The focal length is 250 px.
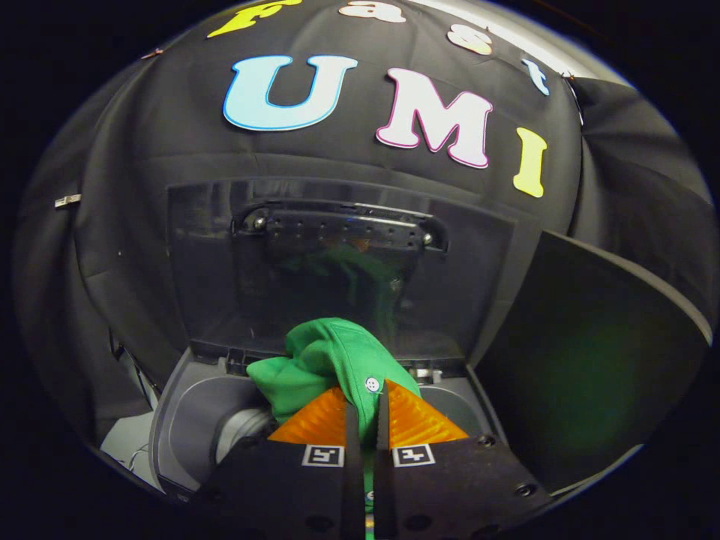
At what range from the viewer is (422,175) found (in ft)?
1.912

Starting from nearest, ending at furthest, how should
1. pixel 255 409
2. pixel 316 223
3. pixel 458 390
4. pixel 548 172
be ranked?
pixel 316 223 → pixel 255 409 → pixel 458 390 → pixel 548 172

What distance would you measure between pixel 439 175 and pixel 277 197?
534 millimetres

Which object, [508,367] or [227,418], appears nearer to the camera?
[227,418]

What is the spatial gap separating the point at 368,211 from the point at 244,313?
0.174m

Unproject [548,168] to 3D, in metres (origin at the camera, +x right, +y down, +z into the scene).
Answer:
(0.713, -0.462, 0.653)

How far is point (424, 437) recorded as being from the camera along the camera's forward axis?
73 mm

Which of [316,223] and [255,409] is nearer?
[316,223]

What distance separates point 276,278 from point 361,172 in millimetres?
427

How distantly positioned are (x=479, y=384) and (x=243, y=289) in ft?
1.003

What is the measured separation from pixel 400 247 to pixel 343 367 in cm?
13.8

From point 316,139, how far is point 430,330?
50.4 cm

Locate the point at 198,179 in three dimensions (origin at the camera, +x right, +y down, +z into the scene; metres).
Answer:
(-0.371, -0.241, 0.437)

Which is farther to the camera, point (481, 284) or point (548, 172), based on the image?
point (548, 172)

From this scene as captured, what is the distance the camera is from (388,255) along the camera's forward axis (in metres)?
0.226

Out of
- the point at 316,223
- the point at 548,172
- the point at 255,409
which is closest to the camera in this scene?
the point at 316,223

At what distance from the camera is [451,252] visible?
0.772 feet

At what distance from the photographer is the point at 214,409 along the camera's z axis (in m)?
0.207

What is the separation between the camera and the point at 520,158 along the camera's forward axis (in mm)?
627

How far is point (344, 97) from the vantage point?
0.446 m

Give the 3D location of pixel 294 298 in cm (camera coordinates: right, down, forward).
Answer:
(-6.5, 3.1, 23.5)

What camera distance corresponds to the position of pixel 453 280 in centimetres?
24.9

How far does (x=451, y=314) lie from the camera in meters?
0.267
